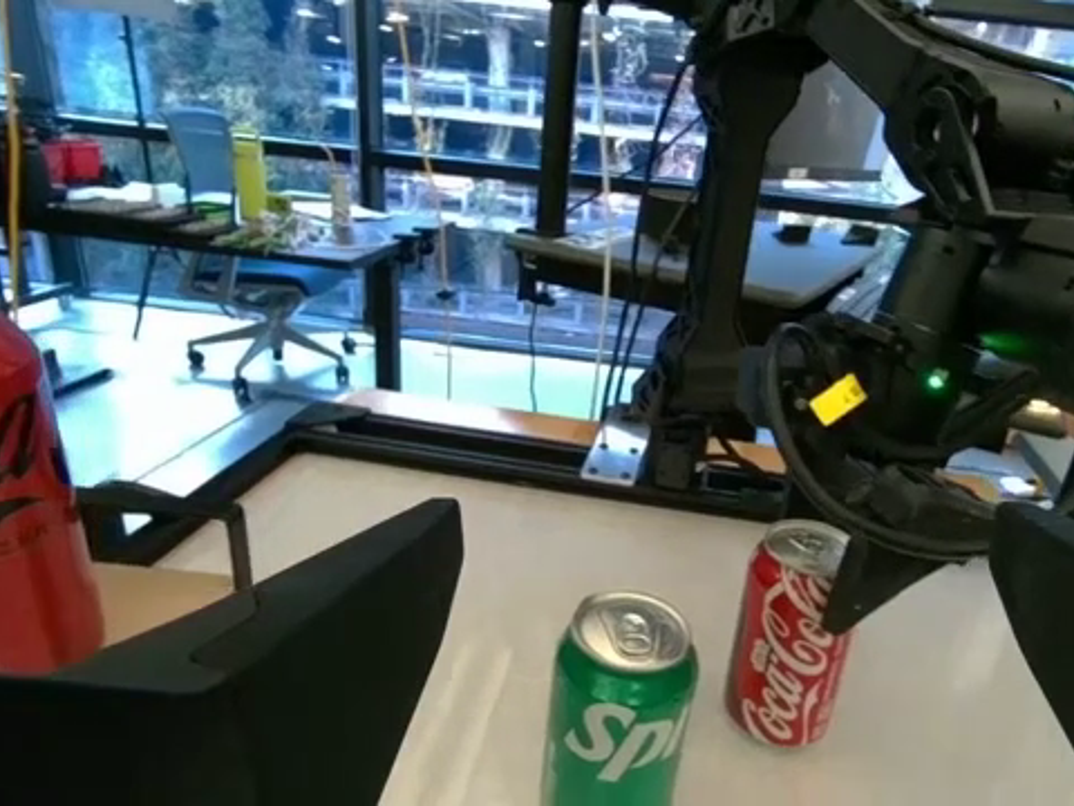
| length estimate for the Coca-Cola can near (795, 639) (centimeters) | 12.8 |
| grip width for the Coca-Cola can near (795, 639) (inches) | 2.4 |
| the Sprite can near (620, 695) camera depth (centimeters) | 29.6 |
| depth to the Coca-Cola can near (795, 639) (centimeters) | 38.6 |
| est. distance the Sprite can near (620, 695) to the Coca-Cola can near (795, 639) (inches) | 5.0 |
